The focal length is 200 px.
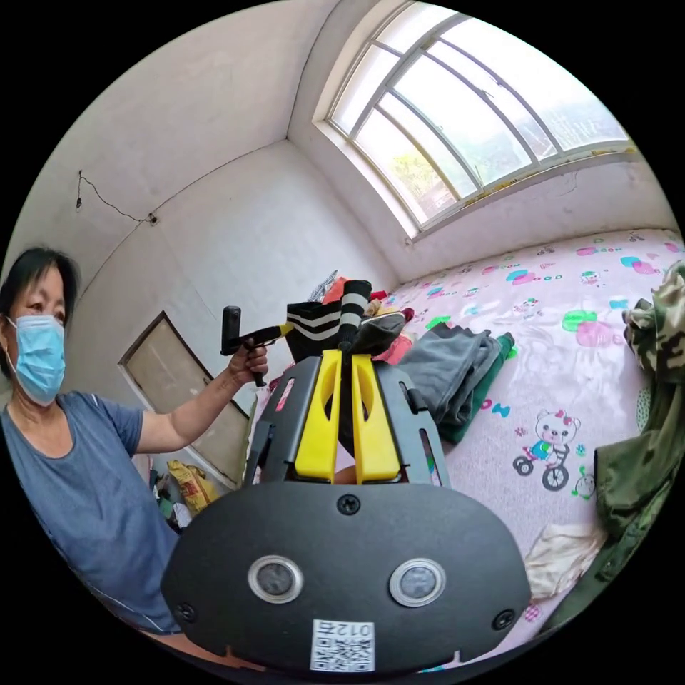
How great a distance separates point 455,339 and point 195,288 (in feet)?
8.46

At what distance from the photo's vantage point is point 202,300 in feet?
6.47

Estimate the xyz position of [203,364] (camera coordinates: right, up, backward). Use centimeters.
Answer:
(-164.7, -17.6, -204.6)

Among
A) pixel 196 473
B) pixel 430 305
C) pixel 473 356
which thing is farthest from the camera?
pixel 196 473

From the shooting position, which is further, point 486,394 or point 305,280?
point 305,280

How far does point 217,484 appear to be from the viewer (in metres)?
1.96

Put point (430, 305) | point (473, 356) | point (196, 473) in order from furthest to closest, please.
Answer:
point (196, 473), point (430, 305), point (473, 356)

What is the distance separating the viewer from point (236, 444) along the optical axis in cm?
232.0

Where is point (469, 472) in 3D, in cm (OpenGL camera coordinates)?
(31.6, -30.2, -37.8)

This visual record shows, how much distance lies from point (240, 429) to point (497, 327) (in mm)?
2839

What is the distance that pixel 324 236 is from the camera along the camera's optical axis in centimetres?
234.9

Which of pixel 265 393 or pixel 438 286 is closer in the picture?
pixel 438 286

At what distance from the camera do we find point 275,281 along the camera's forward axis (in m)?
2.22

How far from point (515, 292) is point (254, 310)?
239.5 cm

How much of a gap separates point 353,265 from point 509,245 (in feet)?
6.01

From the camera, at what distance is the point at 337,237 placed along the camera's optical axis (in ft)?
7.89

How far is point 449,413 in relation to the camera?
44.7cm

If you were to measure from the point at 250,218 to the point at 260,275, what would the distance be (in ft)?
2.54

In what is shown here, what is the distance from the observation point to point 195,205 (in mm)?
1746

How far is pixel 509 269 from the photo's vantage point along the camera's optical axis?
103.0 cm

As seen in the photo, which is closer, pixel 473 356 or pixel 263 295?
pixel 473 356

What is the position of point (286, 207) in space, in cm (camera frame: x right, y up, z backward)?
(-70.2, 181.9, -213.3)

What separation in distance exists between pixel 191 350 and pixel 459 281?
9.475ft
